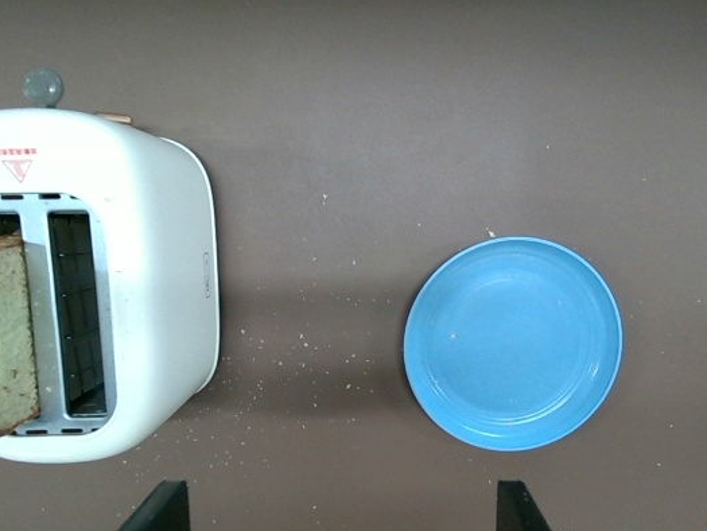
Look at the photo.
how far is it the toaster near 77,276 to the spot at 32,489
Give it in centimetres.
28.6 cm.
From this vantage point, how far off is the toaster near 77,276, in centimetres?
35.2 cm.
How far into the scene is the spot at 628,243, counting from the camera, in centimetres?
47.7 cm.
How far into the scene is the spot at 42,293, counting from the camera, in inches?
12.8 in.
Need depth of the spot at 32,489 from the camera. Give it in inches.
19.8 in.
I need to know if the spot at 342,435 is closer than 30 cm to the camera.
No.
